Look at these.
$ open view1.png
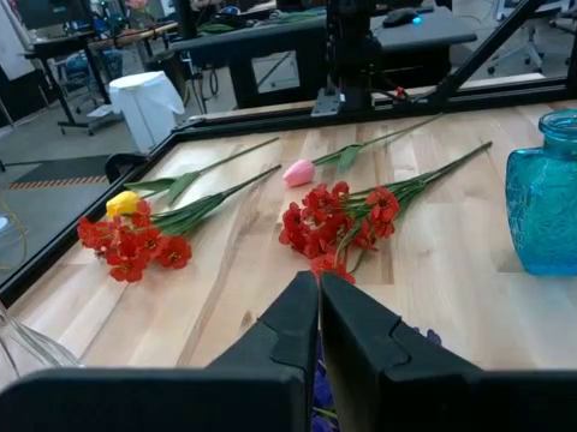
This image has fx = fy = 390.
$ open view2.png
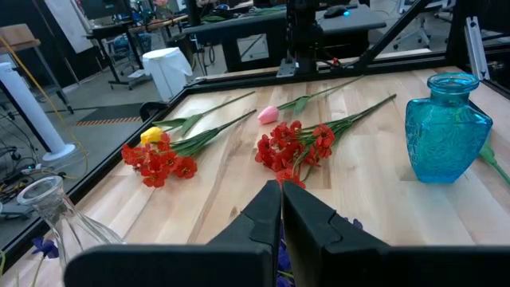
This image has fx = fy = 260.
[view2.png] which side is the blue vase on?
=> Right.
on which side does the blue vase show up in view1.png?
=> Right.
